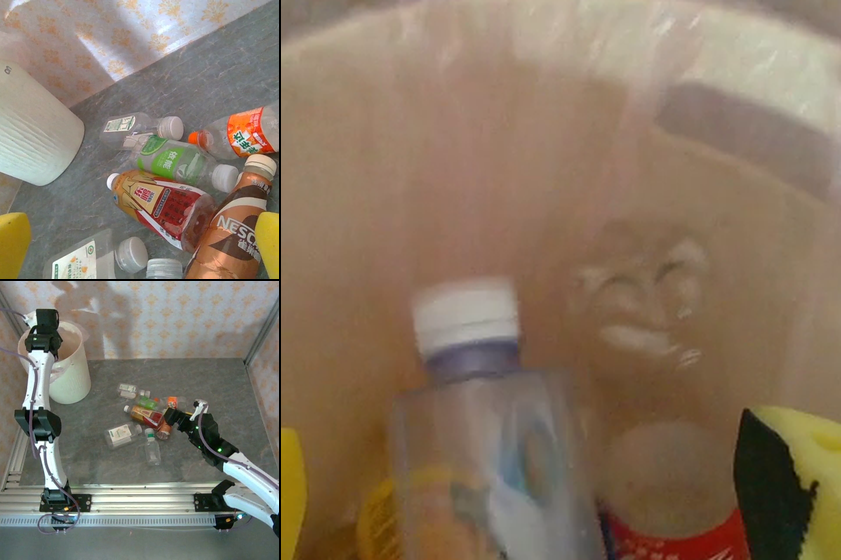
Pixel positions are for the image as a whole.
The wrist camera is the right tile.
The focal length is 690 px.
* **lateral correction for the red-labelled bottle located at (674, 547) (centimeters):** 6.2 to the right
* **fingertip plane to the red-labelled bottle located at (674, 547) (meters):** 0.111
